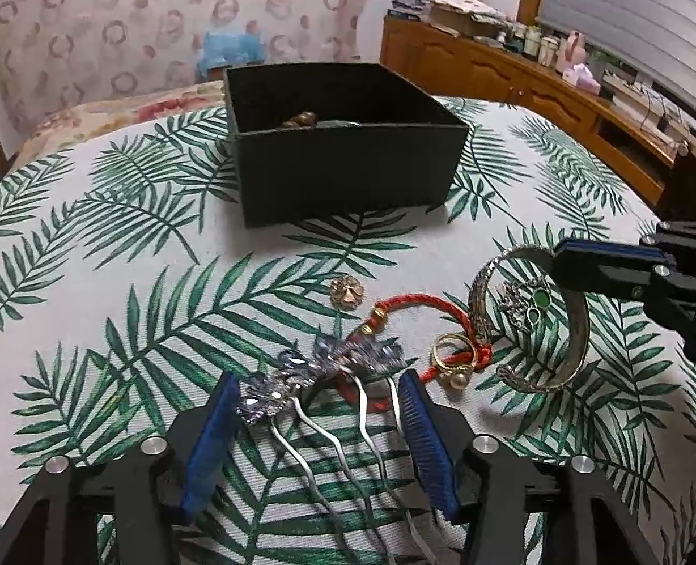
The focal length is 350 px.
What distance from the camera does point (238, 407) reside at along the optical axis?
110 mm

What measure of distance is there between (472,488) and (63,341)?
17.4cm

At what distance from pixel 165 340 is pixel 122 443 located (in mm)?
49

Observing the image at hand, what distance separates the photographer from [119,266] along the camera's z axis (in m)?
0.16

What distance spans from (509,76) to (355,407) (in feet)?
5.34

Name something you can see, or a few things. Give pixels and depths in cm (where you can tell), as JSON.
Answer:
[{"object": "leaf-print table", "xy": [93, 267], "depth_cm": 15.3}, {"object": "green-stone pendant", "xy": [527, 304], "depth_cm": 16.9}, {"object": "wooden cabinet", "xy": [518, 73], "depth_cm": 117.8}, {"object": "red cord bracelet", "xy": [411, 304]}, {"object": "jewelled silver hair comb", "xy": [321, 374], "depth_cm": 12.3}, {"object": "small gold flower brooch", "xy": [347, 293], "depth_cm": 15.6}]

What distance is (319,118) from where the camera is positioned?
26.1 centimetres

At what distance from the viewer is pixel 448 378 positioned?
5.43 inches

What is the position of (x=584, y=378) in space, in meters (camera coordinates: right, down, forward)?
(0.123, 0.048, 0.145)

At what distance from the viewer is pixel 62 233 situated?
167 mm

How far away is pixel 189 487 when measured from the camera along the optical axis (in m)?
0.06

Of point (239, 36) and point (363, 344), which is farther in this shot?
point (239, 36)

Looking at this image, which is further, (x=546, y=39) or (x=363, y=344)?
(x=546, y=39)

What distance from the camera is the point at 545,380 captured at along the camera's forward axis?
14.2cm

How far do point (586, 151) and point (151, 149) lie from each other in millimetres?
497

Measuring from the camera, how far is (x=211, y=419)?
8.7cm

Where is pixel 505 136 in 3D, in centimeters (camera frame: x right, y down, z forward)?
(17.0, -15.5, 32.1)

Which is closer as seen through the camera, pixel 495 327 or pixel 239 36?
pixel 495 327
